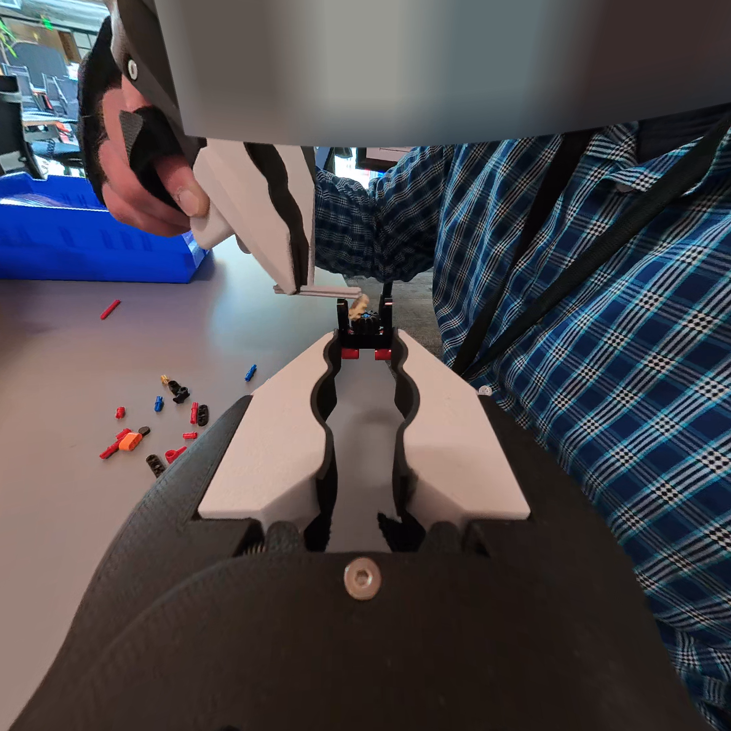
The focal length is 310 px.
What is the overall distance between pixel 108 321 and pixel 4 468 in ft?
0.694

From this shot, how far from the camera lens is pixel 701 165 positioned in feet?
0.448

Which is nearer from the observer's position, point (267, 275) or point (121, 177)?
point (121, 177)

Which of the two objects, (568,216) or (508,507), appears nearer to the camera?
(508,507)

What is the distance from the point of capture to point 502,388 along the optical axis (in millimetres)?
252

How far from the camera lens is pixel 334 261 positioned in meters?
0.398

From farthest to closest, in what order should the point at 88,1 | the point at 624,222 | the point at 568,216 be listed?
the point at 88,1 > the point at 568,216 > the point at 624,222

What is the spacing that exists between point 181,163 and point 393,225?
0.900 feet

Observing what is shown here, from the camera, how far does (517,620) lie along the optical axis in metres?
0.045

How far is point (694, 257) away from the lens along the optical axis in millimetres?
142

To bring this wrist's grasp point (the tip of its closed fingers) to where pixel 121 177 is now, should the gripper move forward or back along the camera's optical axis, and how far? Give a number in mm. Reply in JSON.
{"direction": "forward", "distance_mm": 19}

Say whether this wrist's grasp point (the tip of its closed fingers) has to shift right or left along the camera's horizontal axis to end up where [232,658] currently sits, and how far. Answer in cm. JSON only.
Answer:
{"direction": "left", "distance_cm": 1.8}

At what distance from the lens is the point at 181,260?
0.455 metres

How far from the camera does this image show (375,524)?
0.223 meters

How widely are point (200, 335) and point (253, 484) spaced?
1.198 ft

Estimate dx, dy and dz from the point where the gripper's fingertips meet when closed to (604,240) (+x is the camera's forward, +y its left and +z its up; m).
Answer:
(0.018, -0.132, 0.054)

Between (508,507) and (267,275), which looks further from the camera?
(267,275)

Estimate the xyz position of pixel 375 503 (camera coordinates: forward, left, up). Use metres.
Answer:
(0.235, -0.007, -0.106)

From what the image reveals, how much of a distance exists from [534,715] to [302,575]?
3.4 cm

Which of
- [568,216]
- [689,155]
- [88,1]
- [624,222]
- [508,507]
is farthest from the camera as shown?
[88,1]

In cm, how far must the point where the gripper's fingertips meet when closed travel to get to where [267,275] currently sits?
44.9

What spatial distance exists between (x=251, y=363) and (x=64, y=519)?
19.3 cm

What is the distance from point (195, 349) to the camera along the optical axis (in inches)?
14.11

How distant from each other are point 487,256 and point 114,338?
0.410m

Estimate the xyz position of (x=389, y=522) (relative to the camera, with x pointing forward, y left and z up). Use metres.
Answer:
(0.223, -0.017, -0.115)

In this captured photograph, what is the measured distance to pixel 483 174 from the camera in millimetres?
257

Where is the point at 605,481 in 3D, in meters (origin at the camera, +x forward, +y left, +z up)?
(0.172, -0.135, -0.065)
